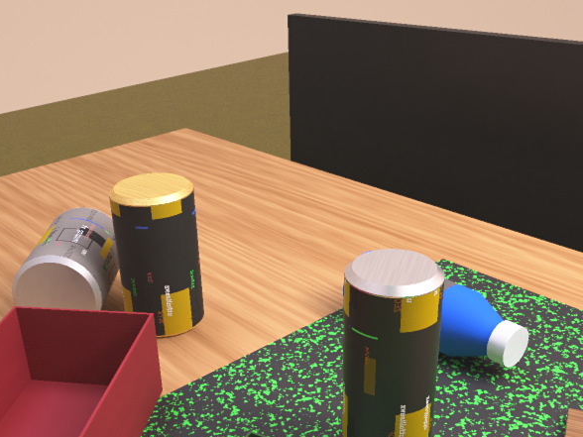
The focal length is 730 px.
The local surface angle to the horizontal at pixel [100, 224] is 38 deg.
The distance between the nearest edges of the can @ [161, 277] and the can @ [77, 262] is 0.5 inches.
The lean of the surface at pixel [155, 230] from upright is 0 deg.
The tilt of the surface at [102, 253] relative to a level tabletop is 59 deg.
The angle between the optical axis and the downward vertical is 67 deg.
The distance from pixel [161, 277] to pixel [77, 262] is 2.7 inches.
